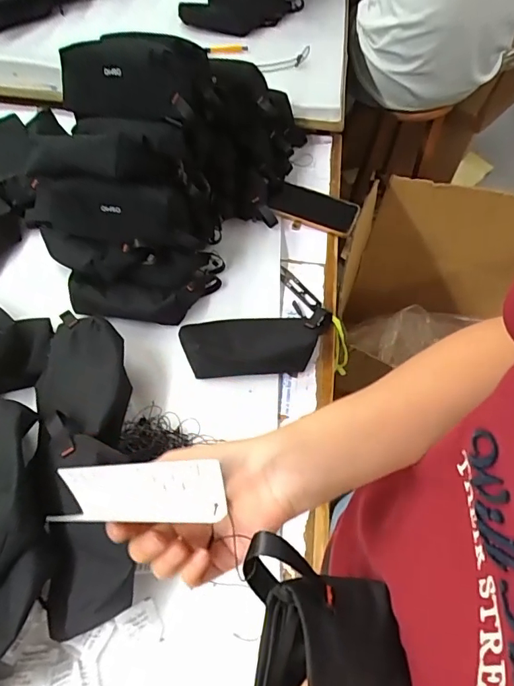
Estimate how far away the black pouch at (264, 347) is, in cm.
62.6
